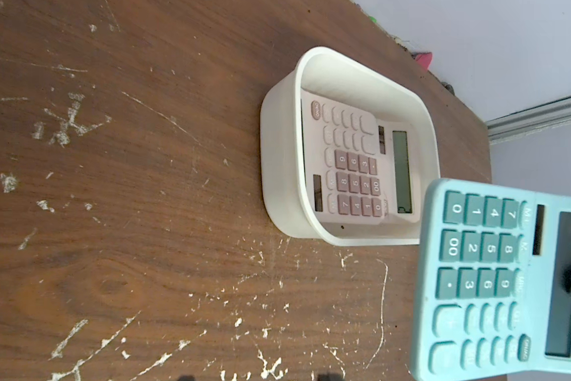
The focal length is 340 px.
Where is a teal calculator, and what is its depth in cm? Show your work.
Position in the image: (500, 319)
Edge pixels: (498, 374), (515, 189)
Size in pixels = √((515 - 498)² + (374 - 189)²) = 186 px
Actual size ≈ 11.6 cm
Distance = focal length · actual size / size in pixels = 340 · 11.6 / 186 = 21.2 cm
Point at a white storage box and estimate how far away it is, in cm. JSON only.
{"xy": [327, 75], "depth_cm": 32.2}
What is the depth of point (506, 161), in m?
0.751
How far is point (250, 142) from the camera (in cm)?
31.4
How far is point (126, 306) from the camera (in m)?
0.228
